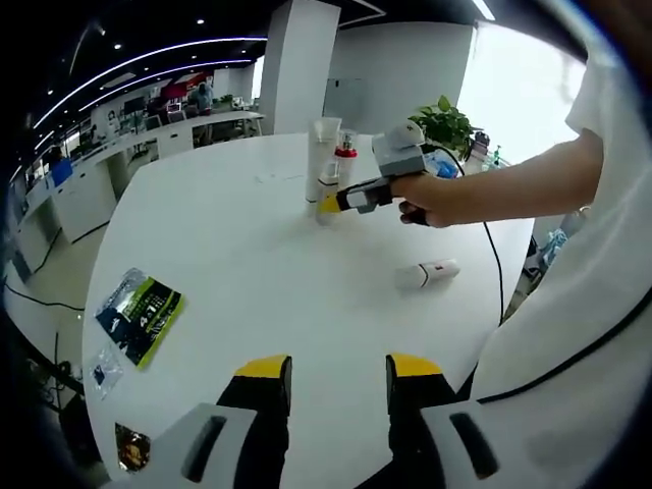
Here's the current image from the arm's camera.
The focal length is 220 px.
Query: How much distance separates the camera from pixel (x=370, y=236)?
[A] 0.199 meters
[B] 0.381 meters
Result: B
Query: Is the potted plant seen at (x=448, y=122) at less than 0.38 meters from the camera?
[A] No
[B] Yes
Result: A
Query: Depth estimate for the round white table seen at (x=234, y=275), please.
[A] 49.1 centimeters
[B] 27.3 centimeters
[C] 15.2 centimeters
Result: B
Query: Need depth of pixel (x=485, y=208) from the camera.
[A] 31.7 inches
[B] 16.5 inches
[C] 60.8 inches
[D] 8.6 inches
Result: D
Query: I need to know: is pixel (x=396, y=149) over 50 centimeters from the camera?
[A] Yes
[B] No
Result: B
